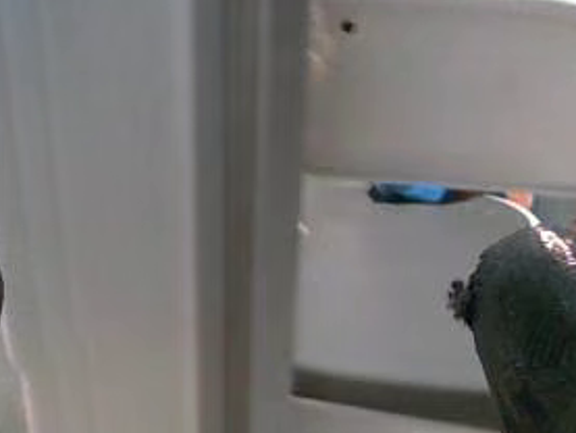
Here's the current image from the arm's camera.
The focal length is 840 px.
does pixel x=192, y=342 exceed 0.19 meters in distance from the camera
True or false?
True
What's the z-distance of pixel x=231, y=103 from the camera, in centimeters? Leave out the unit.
30.6
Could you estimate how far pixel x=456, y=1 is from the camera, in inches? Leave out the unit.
18.6
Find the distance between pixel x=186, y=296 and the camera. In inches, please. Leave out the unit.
13.5
